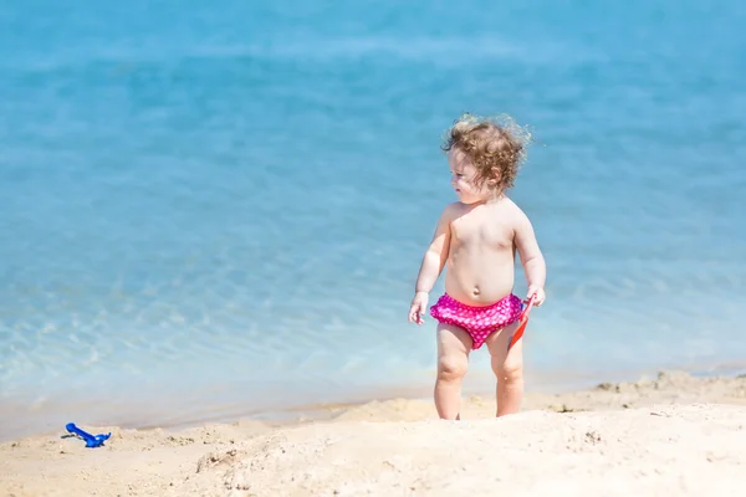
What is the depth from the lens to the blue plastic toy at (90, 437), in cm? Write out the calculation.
Edges: (65, 426), (109, 437)
Actual size across the line of sight ≈ 17.4 cm
Apparent size = √((109 - 65)² + (437 - 426)²) = 45 px
Focal length ≈ 2460 px
Distance = focal length × actual size / apparent size = 2460 × 17.4 / 45 = 951.2 cm
